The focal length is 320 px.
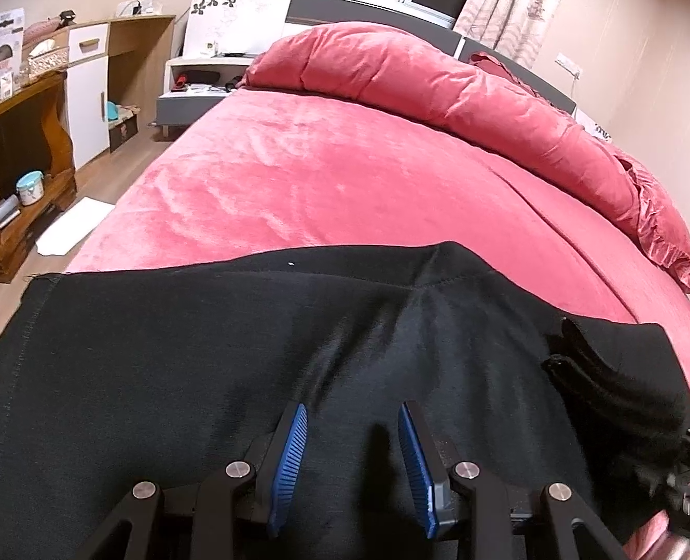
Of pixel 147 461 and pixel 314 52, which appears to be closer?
pixel 147 461

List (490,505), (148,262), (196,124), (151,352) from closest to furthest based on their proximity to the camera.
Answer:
(490,505) < (151,352) < (148,262) < (196,124)

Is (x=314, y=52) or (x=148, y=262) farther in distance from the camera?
(x=314, y=52)

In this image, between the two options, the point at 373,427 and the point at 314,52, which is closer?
the point at 373,427

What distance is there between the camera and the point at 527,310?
0.219m

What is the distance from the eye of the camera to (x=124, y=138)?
4.446ft

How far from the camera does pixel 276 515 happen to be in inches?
2.36

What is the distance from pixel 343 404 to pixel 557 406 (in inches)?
5.85

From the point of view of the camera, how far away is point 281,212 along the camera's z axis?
264 mm

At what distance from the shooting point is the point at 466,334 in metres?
0.192

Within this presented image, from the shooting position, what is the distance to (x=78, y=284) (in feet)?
0.460

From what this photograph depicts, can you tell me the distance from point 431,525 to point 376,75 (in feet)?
2.353

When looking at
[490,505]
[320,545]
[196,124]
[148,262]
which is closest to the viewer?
[490,505]

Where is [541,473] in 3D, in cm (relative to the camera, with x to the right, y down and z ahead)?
(11.3, 10.6, 13.1)

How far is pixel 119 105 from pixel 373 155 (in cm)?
191.1

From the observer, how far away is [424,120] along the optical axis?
25.24 inches

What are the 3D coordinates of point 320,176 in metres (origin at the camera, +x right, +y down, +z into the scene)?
(-0.025, -0.109, 0.323)

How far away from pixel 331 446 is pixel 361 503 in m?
0.029

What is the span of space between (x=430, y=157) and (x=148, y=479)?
506mm

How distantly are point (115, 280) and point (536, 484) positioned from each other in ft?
0.869

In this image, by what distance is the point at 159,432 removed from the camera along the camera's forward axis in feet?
0.341

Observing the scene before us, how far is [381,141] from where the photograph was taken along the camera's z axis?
45.5 cm

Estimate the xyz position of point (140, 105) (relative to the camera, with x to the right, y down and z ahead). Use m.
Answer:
(-1.293, -1.178, 1.515)
